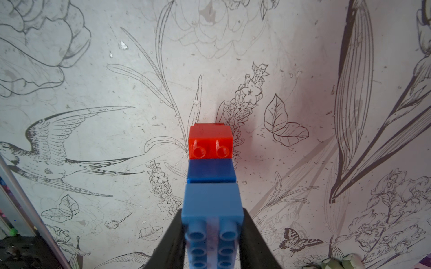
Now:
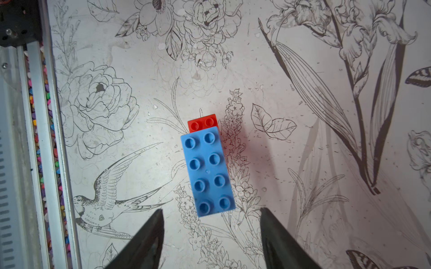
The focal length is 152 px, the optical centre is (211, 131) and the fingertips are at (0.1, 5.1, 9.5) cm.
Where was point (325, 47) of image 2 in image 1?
[411, 46]
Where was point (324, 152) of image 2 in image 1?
[316, 167]
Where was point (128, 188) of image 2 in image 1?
[82, 150]
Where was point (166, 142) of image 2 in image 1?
[139, 108]
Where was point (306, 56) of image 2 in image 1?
[380, 50]
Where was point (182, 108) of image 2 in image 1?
[171, 65]
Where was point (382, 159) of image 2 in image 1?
[356, 182]
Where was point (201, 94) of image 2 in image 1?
[207, 52]
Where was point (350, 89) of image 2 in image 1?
[387, 115]
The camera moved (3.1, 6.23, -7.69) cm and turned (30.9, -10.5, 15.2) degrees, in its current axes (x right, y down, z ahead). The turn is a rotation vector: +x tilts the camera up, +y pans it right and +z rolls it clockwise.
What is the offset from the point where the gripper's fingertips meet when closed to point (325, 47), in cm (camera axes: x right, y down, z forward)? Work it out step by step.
Match in image 1: (411, 46)
Lens distortion: small
Corrected for the turn = (411, 46) rotated by (-30.9, 10.5, -15.2) degrees = (420, 75)
Disparity in x = 420 - 325 = 95 px
Pixels from centre = 420 - 211 = 209 px
Depth = (focal length * move right - pixels from centre * move ahead) / disparity = (152 * 3.1 - 209 * (-7.69)) / 95 = (471.2 - (-1607.21)) / 95 = 2078.41 / 95 = 21.9 cm
Right of the camera ≈ 16.5 cm
Down from the camera ≈ -11.3 cm
From the fingertips = (right, down, depth) - fingertips = (16.5, -11.3, 21.9) - (0.1, 5.1, 9.5) = (16.4, -16.4, 12.4) cm
Would the fingertips close on that exact spot? no
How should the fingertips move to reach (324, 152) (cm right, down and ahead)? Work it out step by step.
Match in image 1: (316, 167)
Lens distortion: small
Corrected for the turn = (316, 167) rotated by (-30.9, 10.5, -15.2) degrees = (433, 242)
Disparity in x = 433 - 324 = 109 px
Pixels from centre = 433 - 211 = 222 px
Depth = (focal length * move right - pixels from centre * move ahead) / disparity = (152 * 3.1 - 222 * (-7.69)) / 109 = (471.2 - (-1707.18)) / 109 = 2178.38 / 109 = 20.0 cm
Right of the camera ≈ 14.9 cm
Down from the camera ≈ 2.6 cm
From the fingertips = (right, down, depth) - fingertips = (14.9, 2.6, 20.0) - (0.1, 5.1, 9.5) = (14.8, -2.5, 10.5) cm
Would the fingertips close on that exact spot? no
